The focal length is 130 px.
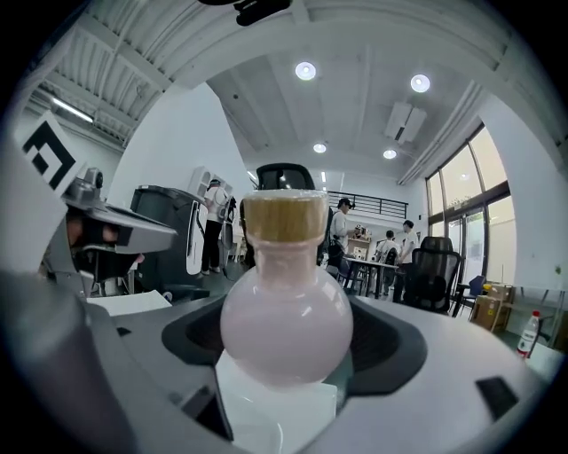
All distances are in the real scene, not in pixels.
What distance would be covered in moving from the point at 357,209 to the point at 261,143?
5791 millimetres

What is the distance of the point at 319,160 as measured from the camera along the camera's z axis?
5.787m

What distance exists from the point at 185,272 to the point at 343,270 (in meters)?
2.426

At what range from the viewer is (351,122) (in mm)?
4055

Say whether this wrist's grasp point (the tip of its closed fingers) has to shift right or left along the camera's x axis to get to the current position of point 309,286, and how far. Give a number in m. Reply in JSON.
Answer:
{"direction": "right", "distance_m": 0.018}

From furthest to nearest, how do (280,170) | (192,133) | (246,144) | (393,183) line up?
(246,144), (393,183), (192,133), (280,170)

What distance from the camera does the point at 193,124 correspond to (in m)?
1.780

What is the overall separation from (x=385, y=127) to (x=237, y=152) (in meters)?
5.389

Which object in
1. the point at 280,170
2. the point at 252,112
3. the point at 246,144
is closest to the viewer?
the point at 280,170

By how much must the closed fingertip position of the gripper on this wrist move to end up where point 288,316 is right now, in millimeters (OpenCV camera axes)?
(9, -17, -56)

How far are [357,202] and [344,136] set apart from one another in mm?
2966

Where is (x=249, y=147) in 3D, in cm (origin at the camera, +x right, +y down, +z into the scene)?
(-189.5, -445.1, 639.7)

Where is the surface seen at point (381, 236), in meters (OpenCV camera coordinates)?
(4.392, 0.263, 5.382)

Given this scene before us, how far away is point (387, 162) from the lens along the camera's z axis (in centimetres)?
492.2

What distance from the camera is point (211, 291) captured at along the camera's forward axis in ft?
4.741

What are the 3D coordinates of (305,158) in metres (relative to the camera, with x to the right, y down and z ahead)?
(0.983, -3.472, 5.936)

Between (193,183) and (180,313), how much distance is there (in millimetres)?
2885

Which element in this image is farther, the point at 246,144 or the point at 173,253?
the point at 246,144

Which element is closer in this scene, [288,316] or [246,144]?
[288,316]

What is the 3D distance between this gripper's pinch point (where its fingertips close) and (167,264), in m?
1.333

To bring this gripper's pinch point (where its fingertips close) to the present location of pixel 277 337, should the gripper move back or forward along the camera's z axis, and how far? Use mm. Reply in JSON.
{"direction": "back", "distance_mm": 58}

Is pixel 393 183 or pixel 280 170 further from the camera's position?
pixel 393 183

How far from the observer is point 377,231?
17.852 feet

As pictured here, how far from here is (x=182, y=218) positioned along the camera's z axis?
103.6 cm

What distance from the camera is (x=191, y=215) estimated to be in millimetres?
1136

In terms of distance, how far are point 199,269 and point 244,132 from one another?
6.816 m

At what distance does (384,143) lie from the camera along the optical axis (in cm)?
423.1
